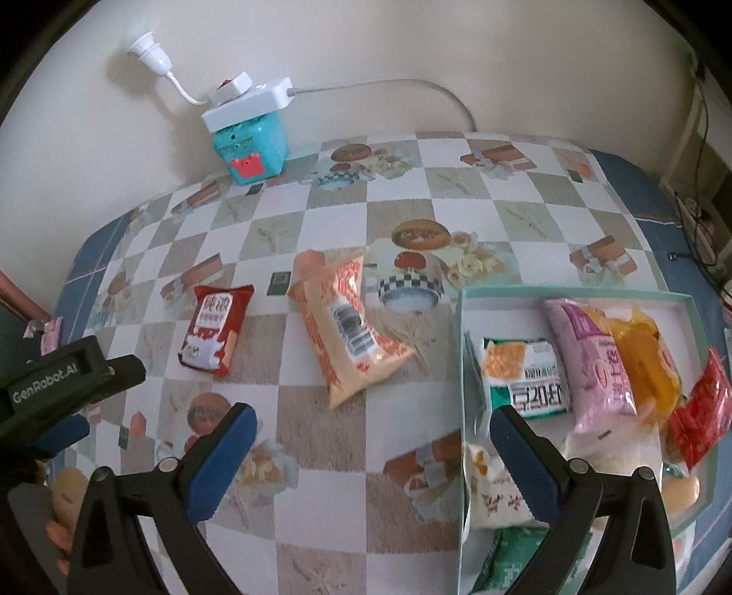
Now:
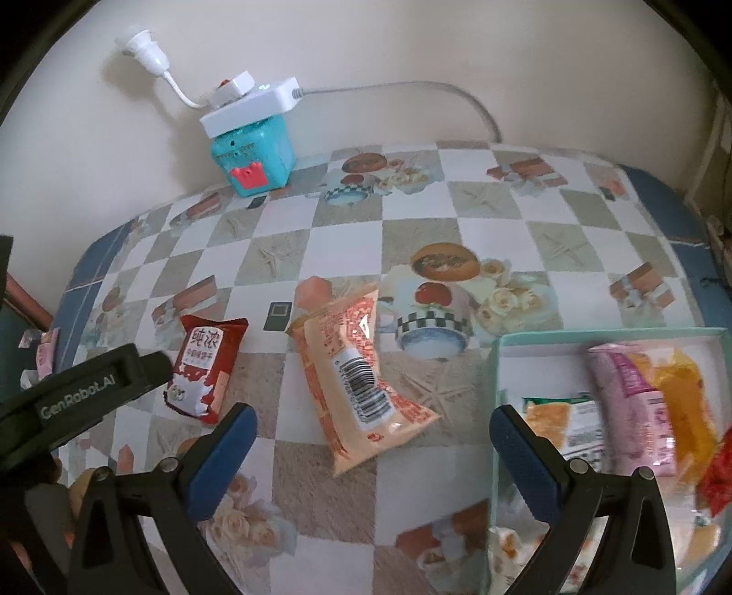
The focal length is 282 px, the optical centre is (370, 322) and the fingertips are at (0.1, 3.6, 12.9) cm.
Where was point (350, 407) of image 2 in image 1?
[342, 344]
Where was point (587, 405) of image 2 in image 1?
[542, 345]
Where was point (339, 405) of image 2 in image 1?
[333, 342]
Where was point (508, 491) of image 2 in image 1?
[477, 415]
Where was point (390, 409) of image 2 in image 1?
[374, 344]
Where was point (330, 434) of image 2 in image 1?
[326, 369]
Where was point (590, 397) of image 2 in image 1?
[547, 341]
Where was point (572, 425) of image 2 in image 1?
[529, 360]
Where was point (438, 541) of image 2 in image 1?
[422, 467]
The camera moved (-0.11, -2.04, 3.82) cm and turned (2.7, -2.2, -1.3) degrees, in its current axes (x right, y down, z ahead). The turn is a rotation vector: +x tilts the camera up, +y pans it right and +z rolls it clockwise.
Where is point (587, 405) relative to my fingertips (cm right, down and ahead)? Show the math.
In image 1: (542, 345)
Lens distortion: too large to triangulate
Estimated depth ≈ 11.5 cm
Right of the camera ≈ 11.8 cm
Down from the camera ≈ 4.5 cm
From the fingertips = (right, down, depth) − fingertips = (11.8, 4.5, 11.5) − (0.1, 3.6, 12.9) = (11.7, 0.9, -1.4) cm
Between the fingers? no
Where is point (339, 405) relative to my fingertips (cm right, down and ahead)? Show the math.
In image 1: (333, 342)
Lens distortion: small
Corrected for the turn = (333, 342) rotated by (-2.7, 2.2, 1.3) degrees = (343, 355)
Disparity in y = 355 − 405 = -50 px
Pixels from centre = 355 − 322 = 33 px
Depth = (focal length × move down − pixels from centre × move ahead) / disparity = (282 × (-2.04) − 33 × 3.82) / (-50) = (-575.28 − 126.06) / (-50) = -701.34 / (-50) = 14.0 cm
Right of the camera = (x − centre x) × depth / focal length = (339 − 370) × 14.0 / 282 = -1.5 cm
Down from the camera = (y − centre y) × depth / focal length = (405 − 322) × 14.0 / 282 = 4.1 cm
From the fingertips = (right, down, depth) − fingertips = (-1.5, 4.1, 14.0) − (0.1, 3.6, 12.9) = (-1.6, 0.5, 1.1) cm
Between the fingers? maybe
